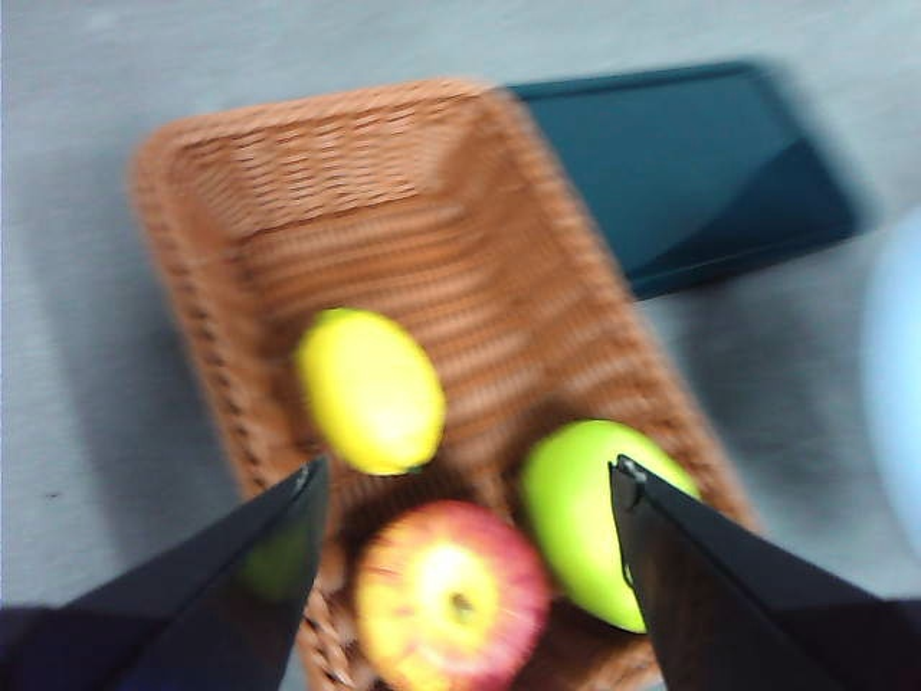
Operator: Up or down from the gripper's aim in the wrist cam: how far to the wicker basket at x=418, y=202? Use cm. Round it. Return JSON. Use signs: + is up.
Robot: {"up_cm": 2}
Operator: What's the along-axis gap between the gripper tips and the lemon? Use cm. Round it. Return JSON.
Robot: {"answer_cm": 13}
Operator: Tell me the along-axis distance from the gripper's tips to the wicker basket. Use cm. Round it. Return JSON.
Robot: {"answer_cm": 27}
